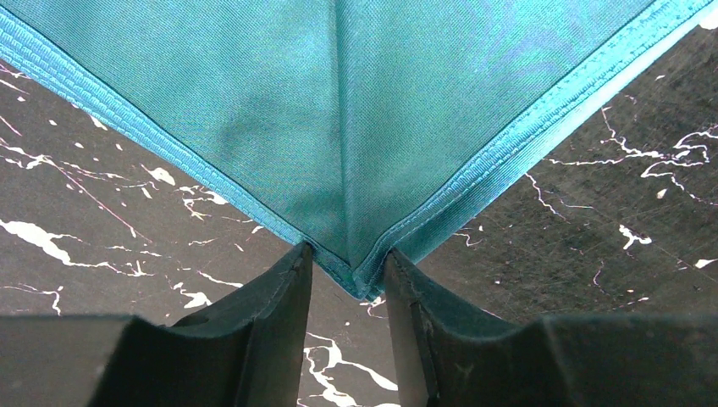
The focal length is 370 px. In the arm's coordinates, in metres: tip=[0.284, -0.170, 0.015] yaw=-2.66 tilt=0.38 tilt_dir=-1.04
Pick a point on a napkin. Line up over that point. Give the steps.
Napkin: at (339, 102)
Where the gripper would land: (346, 250)
Gap right in the picture ≈ -0.002 m
Gap up in the picture ≈ 0.061 m
Picture right, in the arm's axes = (cos(yaw), sin(yaw)) = (cos(-2.66), sin(-2.66)) = (-0.886, -0.463)
Picture up, in the arm's axes = (-sin(yaw), cos(yaw)) = (0.463, -0.886)
Move = gap right × picture right + gap up × picture up = -0.002 × (-0.886, -0.463) + 0.061 × (0.463, -0.886) = (0.030, -0.053) m
Goal = tip + move = (0.284, -0.170) + (0.030, -0.053) = (0.314, -0.223) m
Length of the move = √(0.030² + (-0.053)²) = 0.061 m
Lined up already (within 0.02 m)? 0.061 ≥ 0.02, so no
